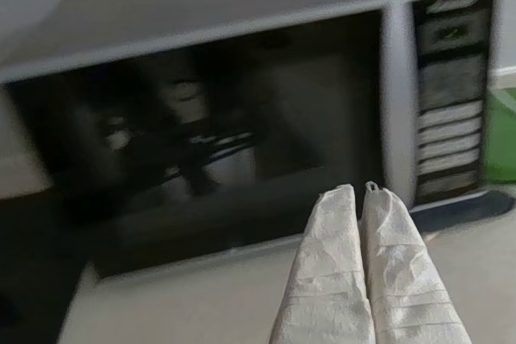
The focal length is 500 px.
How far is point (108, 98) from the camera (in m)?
0.468
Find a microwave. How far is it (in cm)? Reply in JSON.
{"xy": [222, 91], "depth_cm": 48.5}
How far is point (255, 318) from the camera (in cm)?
53.2
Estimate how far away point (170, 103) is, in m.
0.481
